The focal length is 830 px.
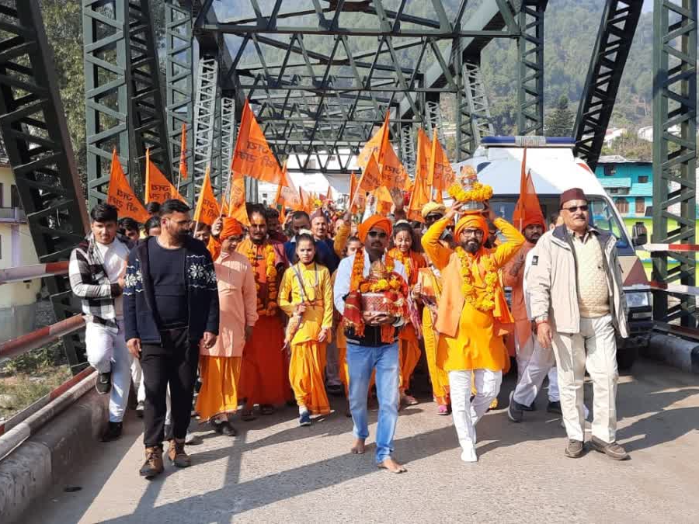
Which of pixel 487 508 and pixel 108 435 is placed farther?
pixel 108 435

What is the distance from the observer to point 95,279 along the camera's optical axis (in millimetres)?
6547

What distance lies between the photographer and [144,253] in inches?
224

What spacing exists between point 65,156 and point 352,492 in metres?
4.35

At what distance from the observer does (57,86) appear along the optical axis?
7.62 meters

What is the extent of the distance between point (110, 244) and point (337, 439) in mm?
2414

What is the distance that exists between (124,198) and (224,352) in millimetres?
3629

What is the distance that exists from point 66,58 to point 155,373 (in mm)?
24179

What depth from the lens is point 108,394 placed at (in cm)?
726

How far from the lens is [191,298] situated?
5.74 meters

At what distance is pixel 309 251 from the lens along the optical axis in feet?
23.7

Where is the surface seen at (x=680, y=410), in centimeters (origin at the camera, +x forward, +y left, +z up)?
(739, -298, -133)

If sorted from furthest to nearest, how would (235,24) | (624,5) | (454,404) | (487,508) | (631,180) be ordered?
1. (631,180)
2. (235,24)
3. (624,5)
4. (454,404)
5. (487,508)

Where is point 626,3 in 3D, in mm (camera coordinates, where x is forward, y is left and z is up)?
(13162, -4423, 4131)

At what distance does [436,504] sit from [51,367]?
21.9 meters

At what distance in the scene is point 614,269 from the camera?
6.05m

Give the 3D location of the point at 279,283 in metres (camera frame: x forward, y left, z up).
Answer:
(7.82, 0.66, -0.20)

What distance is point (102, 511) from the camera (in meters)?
4.97

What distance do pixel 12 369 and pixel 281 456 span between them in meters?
20.4

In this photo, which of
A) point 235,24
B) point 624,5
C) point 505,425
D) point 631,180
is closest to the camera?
point 505,425

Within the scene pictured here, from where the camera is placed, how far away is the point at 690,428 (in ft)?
22.1

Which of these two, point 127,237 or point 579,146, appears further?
point 579,146
